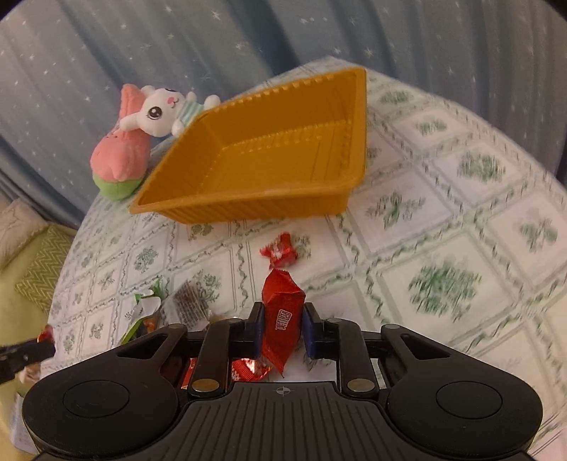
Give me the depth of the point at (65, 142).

76.5 centimetres

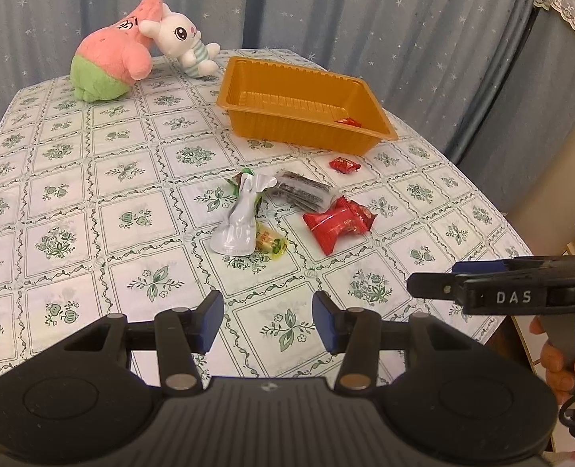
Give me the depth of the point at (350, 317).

10.2 centimetres

